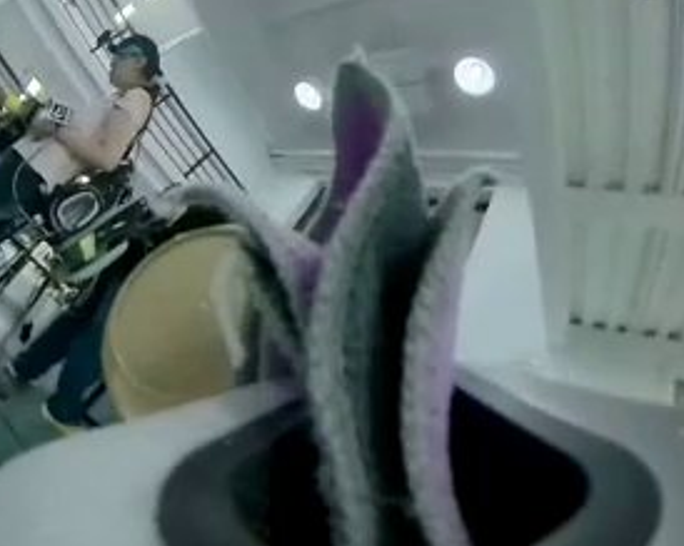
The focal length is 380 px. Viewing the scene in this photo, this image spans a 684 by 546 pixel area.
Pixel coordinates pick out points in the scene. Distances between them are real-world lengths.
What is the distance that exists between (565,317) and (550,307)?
202 millimetres

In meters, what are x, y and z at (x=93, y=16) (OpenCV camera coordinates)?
(-3.734, -3.428, 4.157)

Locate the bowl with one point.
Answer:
(183, 322)

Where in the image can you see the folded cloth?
(383, 297)

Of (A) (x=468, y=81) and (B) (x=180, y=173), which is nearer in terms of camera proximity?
(A) (x=468, y=81)

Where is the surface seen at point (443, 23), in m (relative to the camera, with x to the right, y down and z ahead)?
(1.344, -3.374, 4.252)

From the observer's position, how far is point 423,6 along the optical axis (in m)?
4.196

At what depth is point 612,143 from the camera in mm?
1683

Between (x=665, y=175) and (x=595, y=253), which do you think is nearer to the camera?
(x=665, y=175)

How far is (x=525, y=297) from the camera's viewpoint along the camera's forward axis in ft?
12.581

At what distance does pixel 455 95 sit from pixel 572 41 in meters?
4.033

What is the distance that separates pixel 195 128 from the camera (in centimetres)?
598.4

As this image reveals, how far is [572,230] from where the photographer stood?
2383 millimetres

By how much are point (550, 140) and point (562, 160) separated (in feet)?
0.644

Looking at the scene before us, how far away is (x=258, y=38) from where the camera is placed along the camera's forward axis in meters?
5.884

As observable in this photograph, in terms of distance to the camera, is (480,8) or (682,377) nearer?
(682,377)

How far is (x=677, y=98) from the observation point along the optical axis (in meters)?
1.271

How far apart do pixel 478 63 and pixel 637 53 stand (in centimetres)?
323.6

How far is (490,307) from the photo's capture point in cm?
397.4
